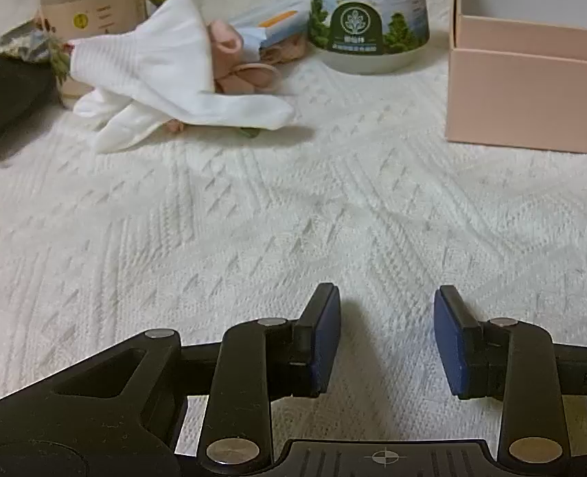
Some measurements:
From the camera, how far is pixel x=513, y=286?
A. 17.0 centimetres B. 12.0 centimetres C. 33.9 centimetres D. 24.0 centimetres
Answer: A
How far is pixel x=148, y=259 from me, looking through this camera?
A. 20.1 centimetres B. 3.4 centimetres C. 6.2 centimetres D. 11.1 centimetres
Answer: A
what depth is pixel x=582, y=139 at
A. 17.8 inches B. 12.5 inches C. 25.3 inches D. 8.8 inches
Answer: D
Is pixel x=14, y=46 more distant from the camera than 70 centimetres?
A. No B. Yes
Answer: A
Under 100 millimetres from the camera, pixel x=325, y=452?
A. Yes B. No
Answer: A
